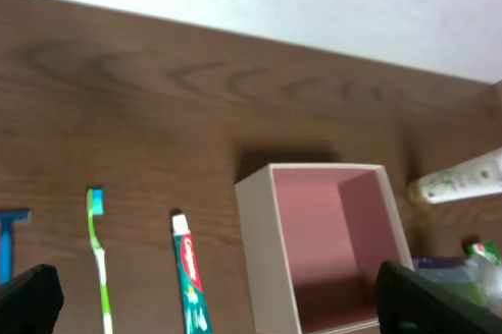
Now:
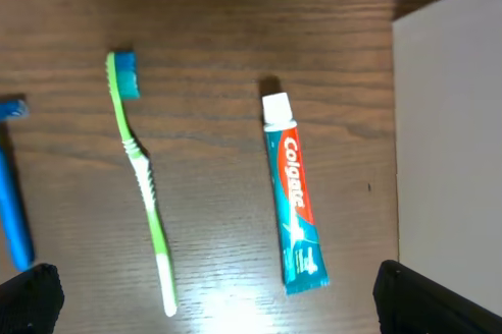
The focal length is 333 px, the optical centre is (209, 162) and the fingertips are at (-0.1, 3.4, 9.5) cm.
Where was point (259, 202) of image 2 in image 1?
[170, 280]
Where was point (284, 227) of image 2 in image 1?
[184, 293]
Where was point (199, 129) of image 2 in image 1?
[135, 235]
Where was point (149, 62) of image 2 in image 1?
[110, 196]
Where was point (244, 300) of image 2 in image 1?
out of view
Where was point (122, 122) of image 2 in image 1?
[92, 228]
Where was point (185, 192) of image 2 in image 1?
[125, 273]
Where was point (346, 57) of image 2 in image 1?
[214, 200]
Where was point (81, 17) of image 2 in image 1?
[74, 170]
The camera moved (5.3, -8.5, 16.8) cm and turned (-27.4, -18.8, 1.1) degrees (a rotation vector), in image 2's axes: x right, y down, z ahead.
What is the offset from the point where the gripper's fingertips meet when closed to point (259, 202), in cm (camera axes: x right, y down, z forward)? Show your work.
Same point in image 1: (170, 280)
Lens distortion: small
Corrected for the turn = (170, 280) rotated by (27.4, 18.8, -1.1) degrees = (283, 115)
Disparity in y = 115 - 202 = -87 px
Pixels from centre = 115 - 162 = -47 px
Depth = (focal length × move down - pixels from centre × move ahead) / disparity = (333 × (-8.5) - (-47) × 16.8) / (-87) = (-2830.5 - (-789.6)) / (-87) = -2040.9 / (-87) = 23.5 cm
Right of the camera = (x - centre x) × depth / focal length = (259 - 209) × 23.5 / 333 = 3.5 cm
Down from the camera = (y - centre y) × depth / focal length = (202 - 162) × 23.5 / 333 = 2.8 cm
Offset = (right, down, depth) - fingertips = (3.5, 2.8, 23.5) - (-0.1, 3.4, 9.5) = (3.6, -0.6, 14.0) cm
Between the fingers? no
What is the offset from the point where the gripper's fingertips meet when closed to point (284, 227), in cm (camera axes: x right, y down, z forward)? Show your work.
Same point in image 1: (184, 293)
Lens distortion: small
Corrected for the turn = (184, 293) rotated by (27.4, 18.8, -1.1) degrees = (296, 127)
Disparity in y = 127 - 227 = -100 px
Pixels from centre = 127 - 162 = -35 px
Depth = (focal length × move down - pixels from centre × move ahead) / disparity = (333 × (-8.5) - (-35) × 16.8) / (-100) = (-2830.5 - (-588)) / (-100) = -2242.5 / (-100) = 22.4 cm
Right of the camera = (x - centre x) × depth / focal length = (284 - 209) × 22.4 / 333 = 5.0 cm
Down from the camera = (y - centre y) × depth / focal length = (227 - 162) × 22.4 / 333 = 4.4 cm
Offset = (right, down, depth) - fingertips = (5.0, 4.4, 22.4) - (-0.1, 3.4, 9.5) = (5.1, 1.0, 12.9) cm
Between the fingers? no
